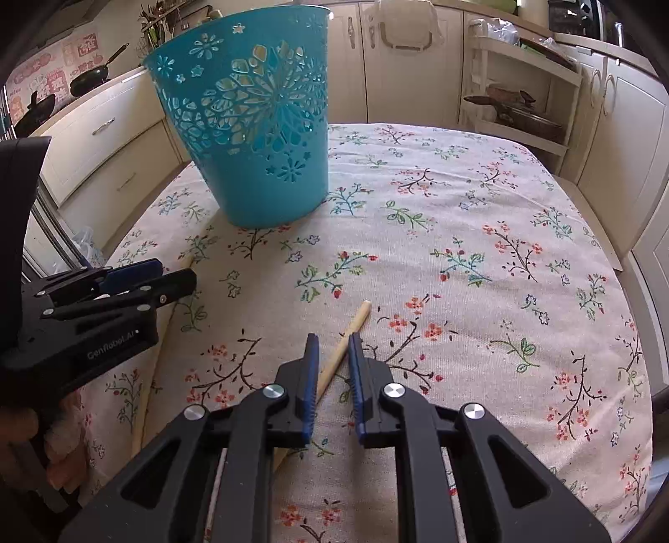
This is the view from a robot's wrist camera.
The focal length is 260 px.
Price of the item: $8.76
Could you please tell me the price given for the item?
$8.76
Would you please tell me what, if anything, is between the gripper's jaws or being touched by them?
A thin wooden stick
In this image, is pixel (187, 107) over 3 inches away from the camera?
yes
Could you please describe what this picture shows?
A robotic gripper reaches over a table with a floral cloth in a kitchen, where there are thin wooden sticks and a blue bin with a cut-out flower pattern.
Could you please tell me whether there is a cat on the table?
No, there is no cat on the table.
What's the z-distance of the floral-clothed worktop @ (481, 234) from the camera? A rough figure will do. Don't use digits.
seven inches
